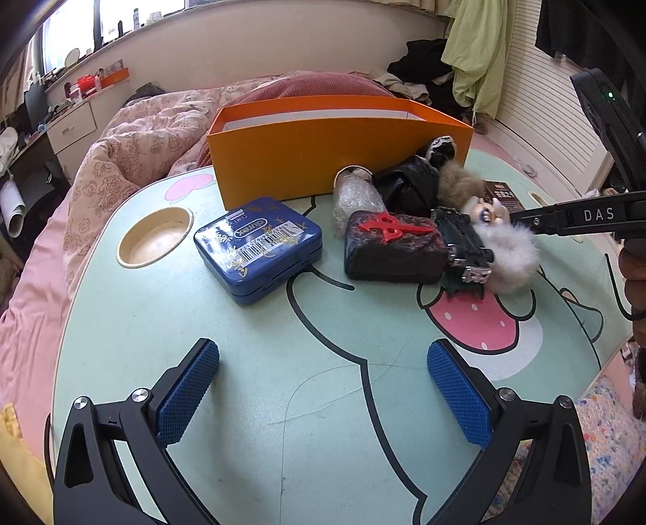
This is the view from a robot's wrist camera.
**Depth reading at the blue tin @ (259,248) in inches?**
Maybe 5.2 inches.

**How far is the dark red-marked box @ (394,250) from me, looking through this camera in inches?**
It's roughly 4.9 inches from the lens.

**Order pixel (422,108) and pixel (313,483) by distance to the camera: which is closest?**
Should be pixel (313,483).

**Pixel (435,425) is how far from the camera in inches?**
Approximately 3.4 inches.

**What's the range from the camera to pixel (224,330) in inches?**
Close to 4.7 inches.

